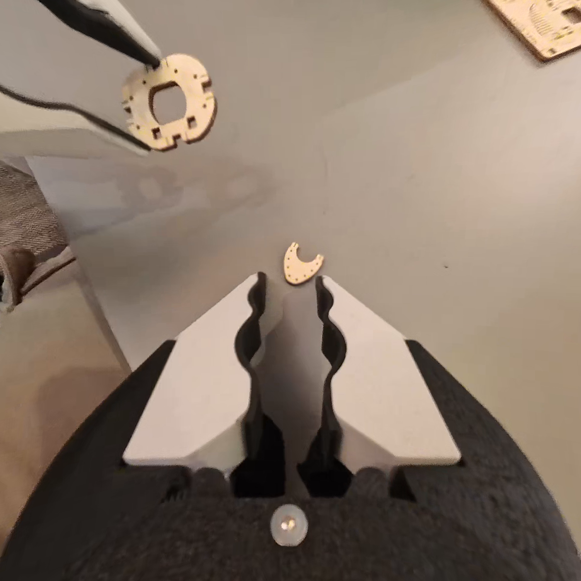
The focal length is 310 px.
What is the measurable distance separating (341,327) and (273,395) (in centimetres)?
5.8

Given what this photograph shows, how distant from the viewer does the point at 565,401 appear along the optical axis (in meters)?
0.142

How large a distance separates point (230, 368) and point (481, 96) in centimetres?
23.0

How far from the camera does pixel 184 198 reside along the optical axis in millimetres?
169

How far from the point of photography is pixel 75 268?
20.8 cm

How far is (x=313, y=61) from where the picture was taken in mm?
206

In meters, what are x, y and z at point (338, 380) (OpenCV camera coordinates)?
(0.012, 0.024, 0.079)

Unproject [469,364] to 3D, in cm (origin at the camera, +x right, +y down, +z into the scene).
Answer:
(8.6, 3.6, 14.6)

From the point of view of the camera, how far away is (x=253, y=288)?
0.401 feet

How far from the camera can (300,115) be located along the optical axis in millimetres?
191

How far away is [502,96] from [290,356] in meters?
0.212

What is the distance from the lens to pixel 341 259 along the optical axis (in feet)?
0.532

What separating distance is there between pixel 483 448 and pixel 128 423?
7.7 centimetres

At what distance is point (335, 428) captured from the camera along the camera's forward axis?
6.8cm

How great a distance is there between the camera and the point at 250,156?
18.0cm

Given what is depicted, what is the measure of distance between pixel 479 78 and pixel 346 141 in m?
0.104

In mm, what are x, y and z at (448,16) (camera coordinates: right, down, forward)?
(108, -186, 225)
